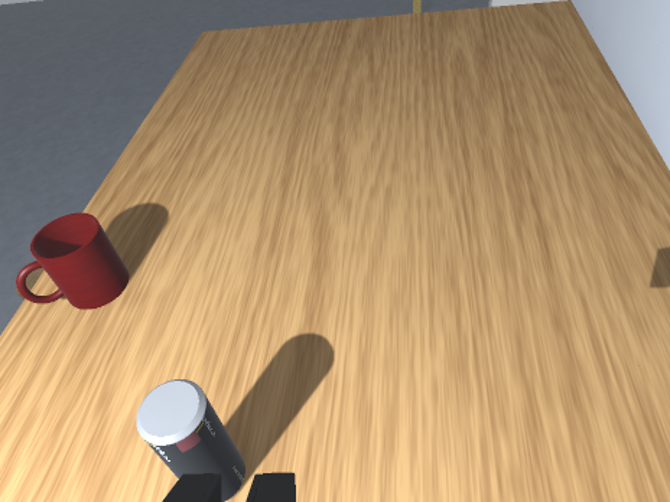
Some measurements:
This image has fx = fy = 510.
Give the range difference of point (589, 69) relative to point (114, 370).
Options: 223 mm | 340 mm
340 mm
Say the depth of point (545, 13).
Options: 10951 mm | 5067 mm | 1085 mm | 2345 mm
1085 mm
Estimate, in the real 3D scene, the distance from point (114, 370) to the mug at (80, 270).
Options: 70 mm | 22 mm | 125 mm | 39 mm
125 mm
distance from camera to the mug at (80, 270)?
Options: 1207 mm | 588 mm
588 mm
